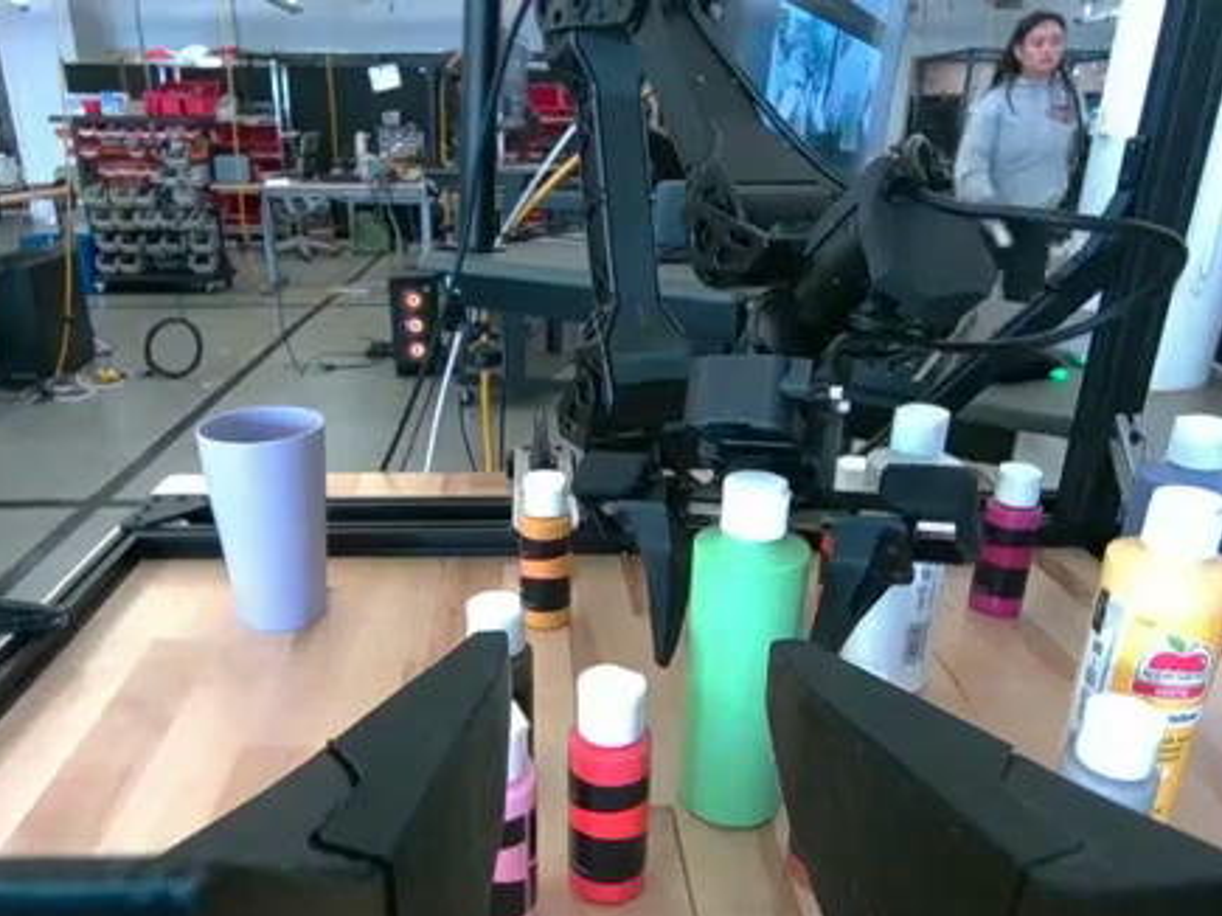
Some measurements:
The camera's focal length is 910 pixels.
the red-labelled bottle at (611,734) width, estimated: 3.1 centimeters
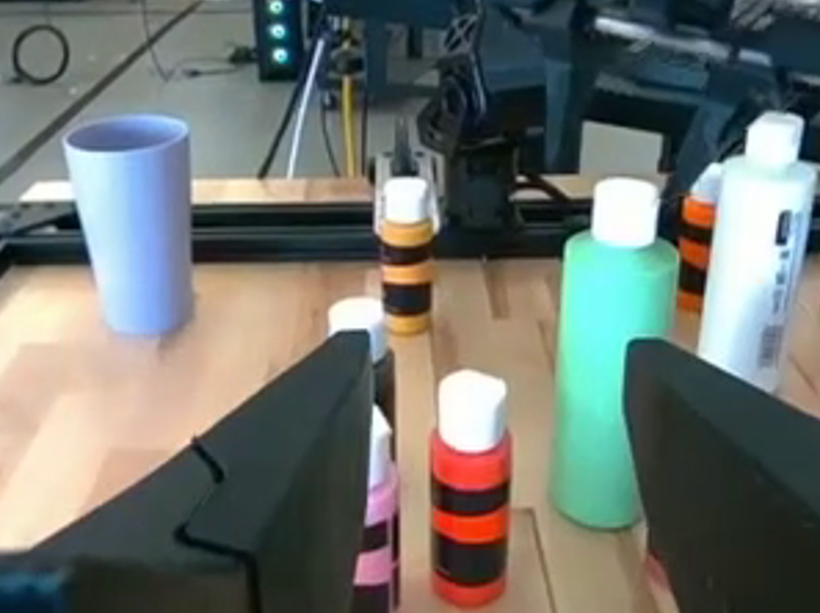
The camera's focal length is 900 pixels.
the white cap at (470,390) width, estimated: 2.7 centimeters
